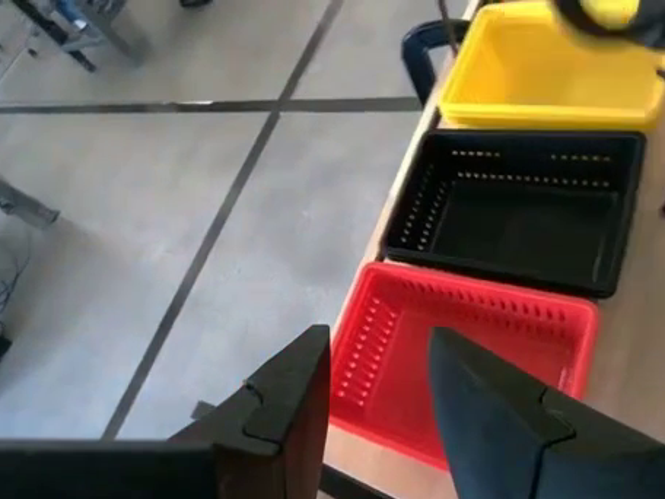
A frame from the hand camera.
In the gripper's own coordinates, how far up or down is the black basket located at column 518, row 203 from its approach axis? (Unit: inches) Move 1.4in down.
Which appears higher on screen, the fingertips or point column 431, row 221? In the image, point column 431, row 221 appears higher than the fingertips.
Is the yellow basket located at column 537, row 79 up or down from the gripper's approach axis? Go up.
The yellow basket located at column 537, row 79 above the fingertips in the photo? Yes.
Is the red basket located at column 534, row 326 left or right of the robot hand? Going by the photo, right.
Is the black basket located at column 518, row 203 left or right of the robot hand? Going by the photo, right.
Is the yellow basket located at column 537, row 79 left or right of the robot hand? Going by the photo, right.
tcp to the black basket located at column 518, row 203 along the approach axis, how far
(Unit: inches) Roughly 12.7in.
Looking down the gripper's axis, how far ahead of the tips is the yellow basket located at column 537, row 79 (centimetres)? Something like 37.2cm.
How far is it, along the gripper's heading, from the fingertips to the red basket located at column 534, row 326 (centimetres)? The red basket located at column 534, row 326 is 19.7cm ahead.
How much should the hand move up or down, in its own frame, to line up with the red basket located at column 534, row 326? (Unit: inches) Move the gripper 3.7in down.
